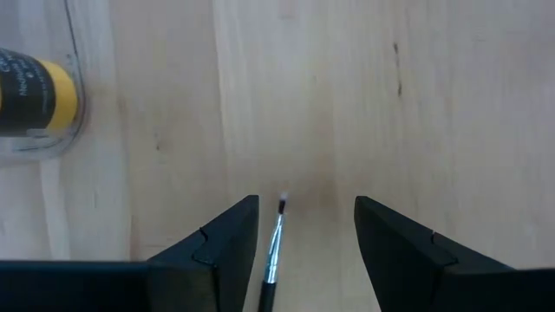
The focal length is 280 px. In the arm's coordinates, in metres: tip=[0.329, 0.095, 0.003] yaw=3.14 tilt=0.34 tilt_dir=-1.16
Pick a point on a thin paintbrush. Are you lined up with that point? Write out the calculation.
Thin paintbrush: at (275, 247)
Spot straight below the gripper: (307, 202)
Offset right in the picture ≈ -0.014 m
Offset up in the picture ≈ -0.020 m
Picture right, in the arm's axes = (cos(yaw), sin(yaw)) = (cos(3.14), sin(3.14)) = (-1.000, 0.002)
Picture up, in the arm's axes = (-sin(yaw), cos(yaw)) = (-0.002, -1.000)
Move = offset right × picture right + offset up × picture up = -0.014 × (-1.000, 0.002) + (-0.020) × (-0.002, -1.000) = (0.014, 0.020) m
Target = tip + move = (0.329, 0.095) + (0.014, 0.020) = (0.343, 0.115) m
Distance to move = √(0.014² + 0.020²) = 0.024 m
Lined up (within 0.02 m)? 0.024 ≥ 0.02, so no
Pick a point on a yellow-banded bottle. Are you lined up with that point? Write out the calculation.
Yellow-banded bottle: at (35, 94)
Spot straight below the gripper: (307, 202)
Offset right in the picture ≈ -0.101 m
Offset up in the picture ≈ 0.045 m
Picture right, in the arm's axes = (cos(yaw), sin(yaw)) = (cos(3.14), sin(3.14)) = (-1.000, 0.002)
Picture up, in the arm's axes = (-sin(yaw), cos(yaw)) = (-0.002, -1.000)
Move = offset right × picture right + offset up × picture up = -0.101 × (-1.000, 0.002) + 0.045 × (-0.002, -1.000) = (0.101, -0.045) m
Target = tip + move = (0.329, 0.095) + (0.101, -0.045) = (0.430, 0.050) m
Distance to move = √(0.101² + (-0.045)²) = 0.111 m
Lined up (within 0.02 m)? 0.111 ≥ 0.02, so no
